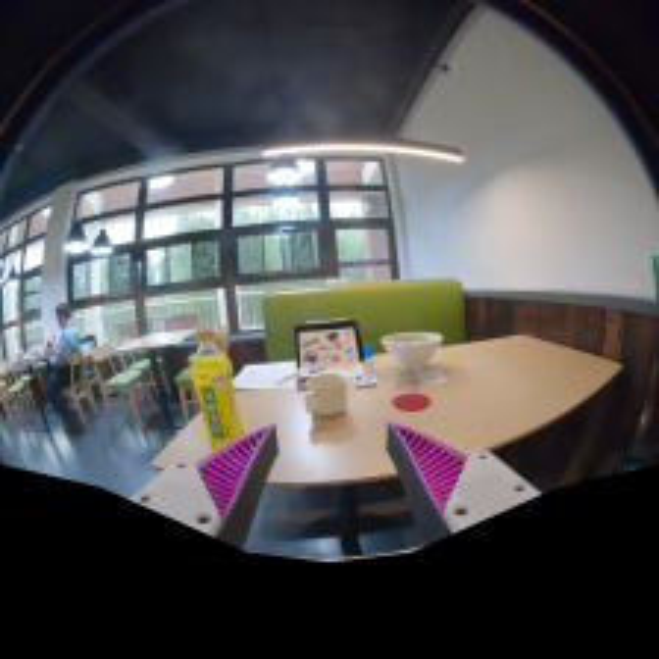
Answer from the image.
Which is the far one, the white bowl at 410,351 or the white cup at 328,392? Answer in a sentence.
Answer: That would be the white bowl.
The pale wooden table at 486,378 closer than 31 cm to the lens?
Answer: No.
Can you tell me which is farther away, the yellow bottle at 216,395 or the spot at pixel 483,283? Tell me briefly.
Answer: Probably the spot at pixel 483,283.
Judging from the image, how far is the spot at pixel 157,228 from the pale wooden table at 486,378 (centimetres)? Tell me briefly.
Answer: Looks like 382 cm.
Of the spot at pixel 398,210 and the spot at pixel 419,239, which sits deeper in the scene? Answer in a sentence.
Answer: The spot at pixel 398,210, it's more distant.
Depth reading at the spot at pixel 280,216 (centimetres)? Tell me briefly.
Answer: 320 cm or so.
